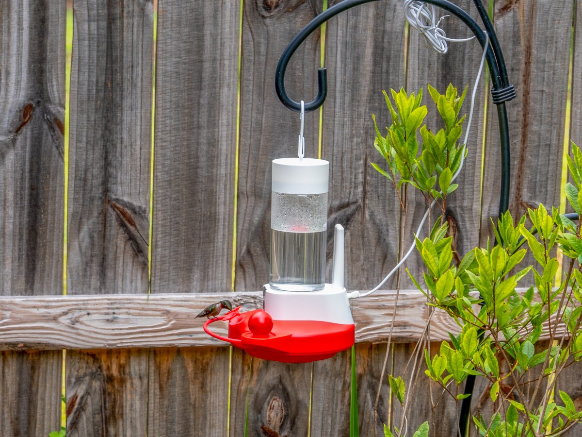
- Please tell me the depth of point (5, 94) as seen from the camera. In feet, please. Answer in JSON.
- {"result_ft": 5.4}
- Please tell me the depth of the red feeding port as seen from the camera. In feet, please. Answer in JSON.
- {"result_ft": 4.3}
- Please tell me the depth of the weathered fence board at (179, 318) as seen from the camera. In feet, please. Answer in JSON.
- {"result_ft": 5.7}
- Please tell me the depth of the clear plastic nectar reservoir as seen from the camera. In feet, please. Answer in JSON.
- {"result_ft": 4.9}
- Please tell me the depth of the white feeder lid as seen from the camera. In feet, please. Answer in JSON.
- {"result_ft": 4.4}
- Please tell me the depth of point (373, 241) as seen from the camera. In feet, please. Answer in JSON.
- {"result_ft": 5.9}
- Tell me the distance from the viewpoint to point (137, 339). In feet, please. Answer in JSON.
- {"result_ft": 5.7}
